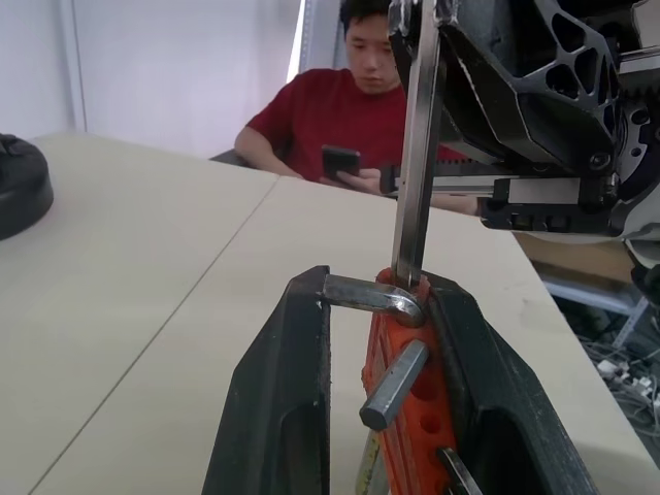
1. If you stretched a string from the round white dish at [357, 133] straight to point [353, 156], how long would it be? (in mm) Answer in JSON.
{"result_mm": null}
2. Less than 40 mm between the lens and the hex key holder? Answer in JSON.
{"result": false}
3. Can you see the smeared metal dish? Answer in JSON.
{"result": false}
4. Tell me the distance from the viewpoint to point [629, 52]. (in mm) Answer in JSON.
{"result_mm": 101}
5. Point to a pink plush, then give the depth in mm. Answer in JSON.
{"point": null, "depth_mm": null}
